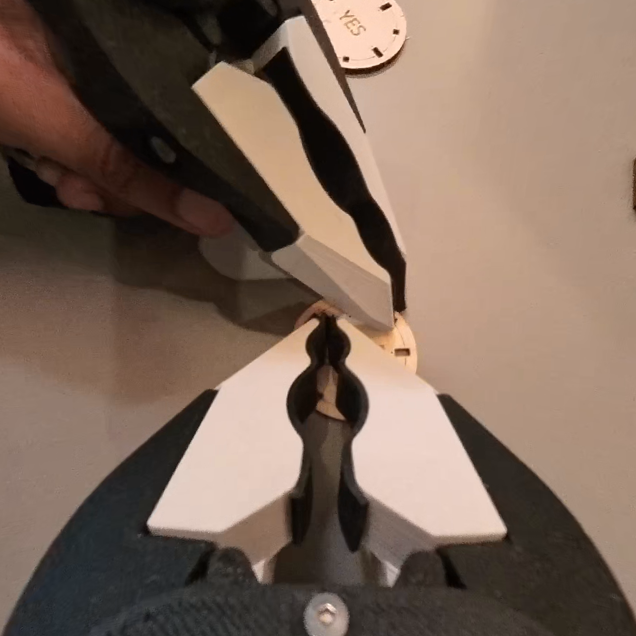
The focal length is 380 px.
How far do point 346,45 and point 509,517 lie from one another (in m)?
0.216

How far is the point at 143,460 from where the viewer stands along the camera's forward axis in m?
0.075

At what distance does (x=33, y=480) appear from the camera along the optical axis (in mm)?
139

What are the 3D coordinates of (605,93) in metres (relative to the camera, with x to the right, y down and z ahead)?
(0.143, -0.109, 0.198)

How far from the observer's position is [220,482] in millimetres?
70

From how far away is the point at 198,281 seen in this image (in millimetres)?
164

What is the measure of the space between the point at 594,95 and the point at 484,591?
237 millimetres

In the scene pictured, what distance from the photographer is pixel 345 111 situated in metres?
0.137

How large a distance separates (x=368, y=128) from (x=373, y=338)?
0.102 m

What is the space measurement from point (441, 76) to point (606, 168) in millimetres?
91

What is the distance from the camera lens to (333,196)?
0.141 meters

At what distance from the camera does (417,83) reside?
0.198m

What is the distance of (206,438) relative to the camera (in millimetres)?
80

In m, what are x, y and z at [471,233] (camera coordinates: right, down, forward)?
(0.069, -0.036, 0.174)

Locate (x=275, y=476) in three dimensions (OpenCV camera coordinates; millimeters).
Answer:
(-8, 31, 71)

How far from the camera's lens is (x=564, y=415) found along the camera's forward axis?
0.490 ft
